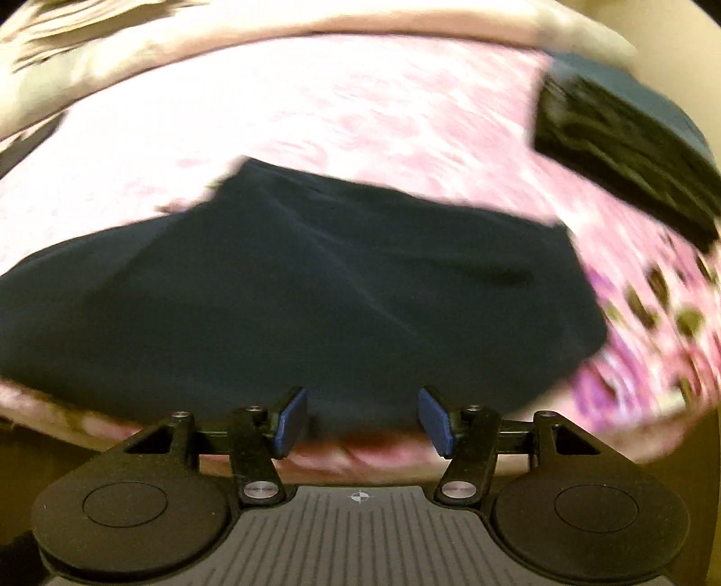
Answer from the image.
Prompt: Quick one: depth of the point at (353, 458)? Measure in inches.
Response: ~8.0 in

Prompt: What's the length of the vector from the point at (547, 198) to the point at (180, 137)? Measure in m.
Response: ~0.480 m

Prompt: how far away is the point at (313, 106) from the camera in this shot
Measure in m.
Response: ~0.394 m

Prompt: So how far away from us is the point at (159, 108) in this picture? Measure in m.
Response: ~0.450 m

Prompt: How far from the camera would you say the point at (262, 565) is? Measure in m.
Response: ~0.038 m

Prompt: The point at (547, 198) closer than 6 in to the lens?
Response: No

